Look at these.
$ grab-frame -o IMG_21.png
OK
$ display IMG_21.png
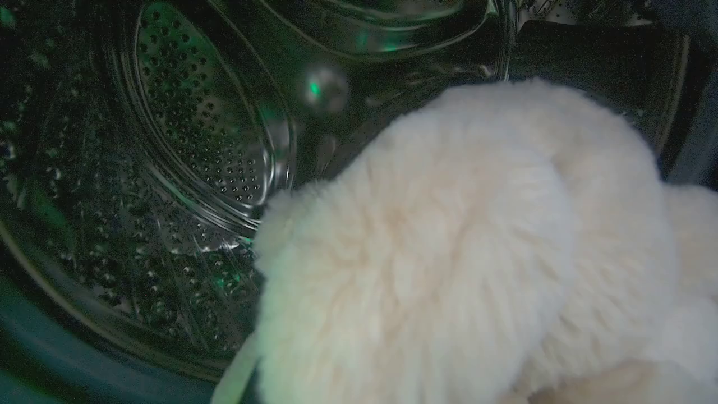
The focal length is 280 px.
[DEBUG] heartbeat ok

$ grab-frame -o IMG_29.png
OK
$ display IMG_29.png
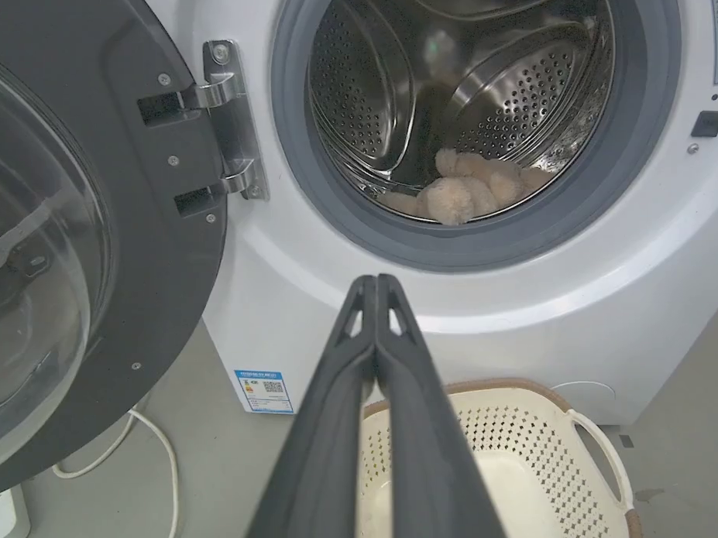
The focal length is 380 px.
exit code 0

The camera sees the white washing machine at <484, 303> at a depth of 0.457 m.
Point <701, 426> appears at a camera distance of 0.575 m.
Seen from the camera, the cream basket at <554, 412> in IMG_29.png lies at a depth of 0.476 m.
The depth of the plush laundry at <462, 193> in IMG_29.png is 0.482 m.
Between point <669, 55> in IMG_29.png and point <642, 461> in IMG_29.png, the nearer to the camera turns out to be point <669, 55> in IMG_29.png.
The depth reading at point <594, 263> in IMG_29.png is 0.407 m.
